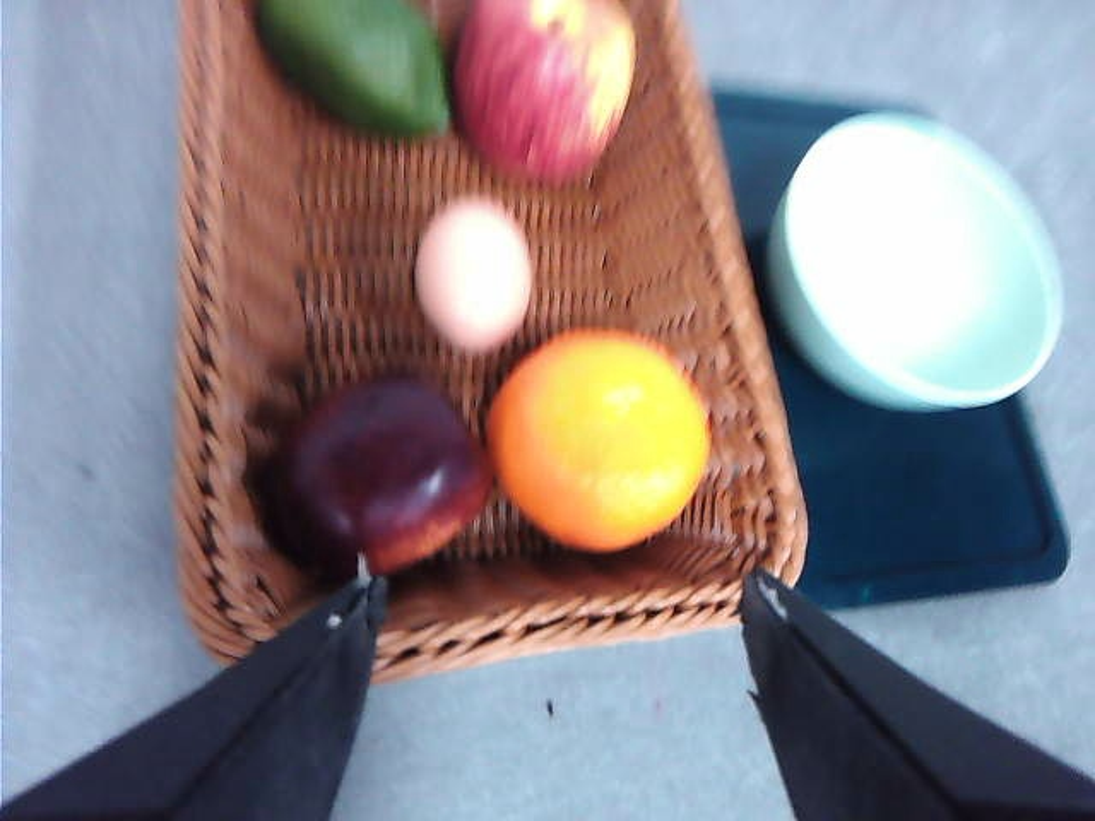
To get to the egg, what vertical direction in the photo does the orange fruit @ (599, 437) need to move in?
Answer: up
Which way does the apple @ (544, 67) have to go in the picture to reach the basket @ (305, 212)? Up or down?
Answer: down
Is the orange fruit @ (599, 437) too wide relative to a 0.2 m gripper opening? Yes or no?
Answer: no
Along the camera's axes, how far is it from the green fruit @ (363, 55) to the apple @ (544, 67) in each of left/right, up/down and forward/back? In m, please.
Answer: 0.066 m to the right, 0.005 m down and 0.002 m back
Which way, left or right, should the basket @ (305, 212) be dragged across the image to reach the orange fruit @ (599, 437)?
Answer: right
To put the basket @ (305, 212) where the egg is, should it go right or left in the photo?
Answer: right
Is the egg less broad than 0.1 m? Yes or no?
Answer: yes
